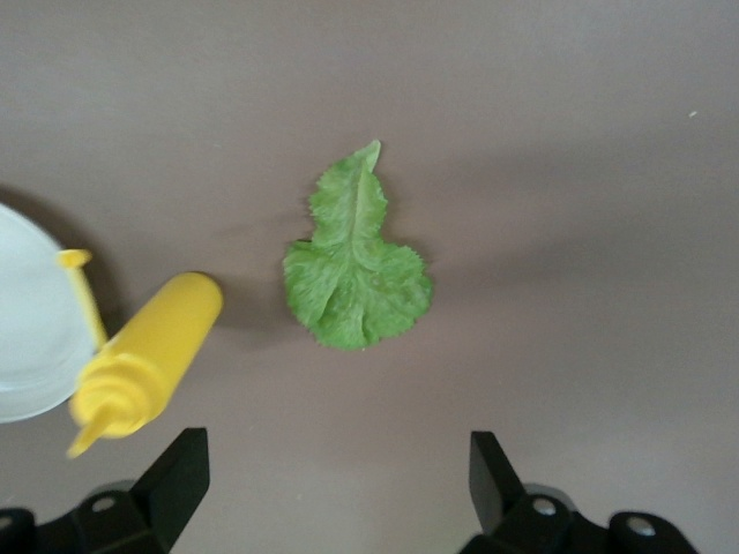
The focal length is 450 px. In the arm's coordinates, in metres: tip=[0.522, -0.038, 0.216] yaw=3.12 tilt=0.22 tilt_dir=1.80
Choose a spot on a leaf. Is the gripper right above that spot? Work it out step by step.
Leaf: pixel (360, 289)
Spot straight below the gripper: (342, 275)
Error right in the picture ≈ 0.014 m
Error up in the picture ≈ -0.013 m
Picture right, in the arm's axes = (cos(yaw), sin(yaw)) = (cos(3.12), sin(3.12)) = (-1.000, 0.022)
Picture up, in the arm's axes = (-sin(yaw), cos(yaw)) = (-0.022, -1.000)
Move = error right · picture right + error up · picture up = 0.014 · (-1.000, 0.022) + (-0.013) · (-0.022, -1.000) = (-0.014, 0.013) m
Goal = tip + move = (0.522, -0.038) + (-0.014, 0.013) = (0.508, -0.025) m
Distance to move = √((-0.014)² + 0.013²) = 0.019 m
Lined up (within 0.02 m)? 0.019 < 0.02, so yes
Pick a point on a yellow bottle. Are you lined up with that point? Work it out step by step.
Yellow bottle: pixel (127, 386)
Spot straight below the gripper: (342, 275)
Error right in the picture ≈ -0.112 m
Error up in the picture ≈ -0.015 m
Picture right, in the arm's axes = (cos(yaw), sin(yaw)) = (cos(3.12), sin(3.12)) = (-1.000, 0.022)
Picture up, in the arm's axes = (-sin(yaw), cos(yaw)) = (-0.022, -1.000)
Move = error right · picture right + error up · picture up = -0.112 · (-1.000, 0.022) + (-0.015) · (-0.022, -1.000) = (0.112, 0.013) m
Goal = tip + move = (0.522, -0.038) + (0.112, 0.013) = (0.634, -0.025) m
Distance to move = √(0.112² + 0.013²) = 0.113 m
Lined up (within 0.02 m)? 0.113 ≥ 0.02, so no
